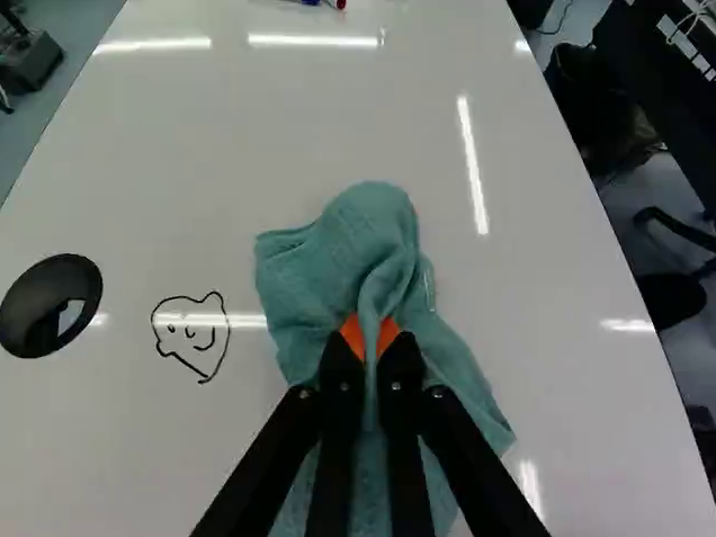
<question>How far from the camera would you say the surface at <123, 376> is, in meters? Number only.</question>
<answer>0.201</answer>
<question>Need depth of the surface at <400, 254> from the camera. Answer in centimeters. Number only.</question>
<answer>16.6</answer>
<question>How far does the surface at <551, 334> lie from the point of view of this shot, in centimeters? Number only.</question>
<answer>21.0</answer>
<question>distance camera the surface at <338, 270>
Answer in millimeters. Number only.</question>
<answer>175</answer>
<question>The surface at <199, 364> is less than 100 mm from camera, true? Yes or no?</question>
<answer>No.</answer>
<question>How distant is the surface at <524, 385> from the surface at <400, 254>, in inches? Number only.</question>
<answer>5.6</answer>
